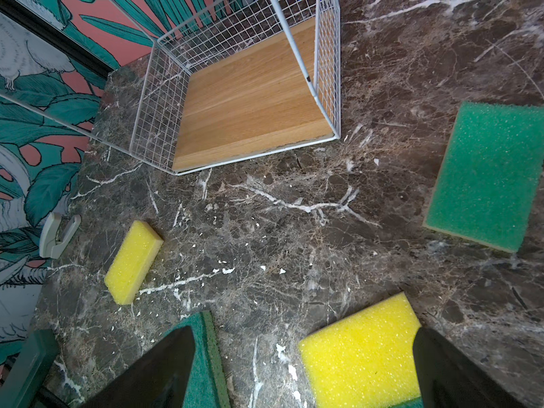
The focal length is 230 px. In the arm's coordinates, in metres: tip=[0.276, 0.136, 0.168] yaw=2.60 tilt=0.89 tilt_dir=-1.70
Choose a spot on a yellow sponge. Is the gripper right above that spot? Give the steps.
Yellow sponge: at (142, 242)
Going straight down, the gripper lands at: (364, 314)
Gap right in the image: about -0.353 m
Gap up in the image: about 0.094 m
Image right, in the arm's axes = (cos(yaw), sin(yaw)) = (cos(2.60), sin(2.60)) = (-0.857, 0.516)
Image up, in the arm's axes = (-sin(yaw), cos(yaw)) = (-0.516, -0.857)
Move = gap right * image right + gap up * image up = -0.353 * (-0.857, 0.516) + 0.094 * (-0.516, -0.857) = (0.254, -0.263) m
Goal = tip + move = (0.276, 0.136) + (0.254, -0.263) = (0.530, -0.127) m
Length of the move = sqrt(0.254^2 + (-0.263)^2) = 0.366 m
Lined up (within 0.02 m)? 0.366 >= 0.02, so no
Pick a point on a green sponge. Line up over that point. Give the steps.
Green sponge: at (491, 169)
Going straight down, the gripper lands at: (364, 314)
Gap right in the image: about 0.117 m
Gap up in the image: about 0.111 m
Image right, in the arm's axes = (cos(yaw), sin(yaw)) = (cos(2.60), sin(2.60)) = (-0.857, 0.516)
Image up, in the arm's axes = (-sin(yaw), cos(yaw)) = (-0.516, -0.857)
Move = gap right * image right + gap up * image up = 0.117 * (-0.857, 0.516) + 0.111 * (-0.516, -0.857) = (-0.158, -0.035) m
Goal = tip + move = (0.276, 0.136) + (-0.158, -0.035) = (0.118, 0.101) m
Length of the move = sqrt((-0.158)^2 + (-0.035)^2) = 0.162 m
Lined up to begin with (within 0.02 m)? 0.162 >= 0.02, so no
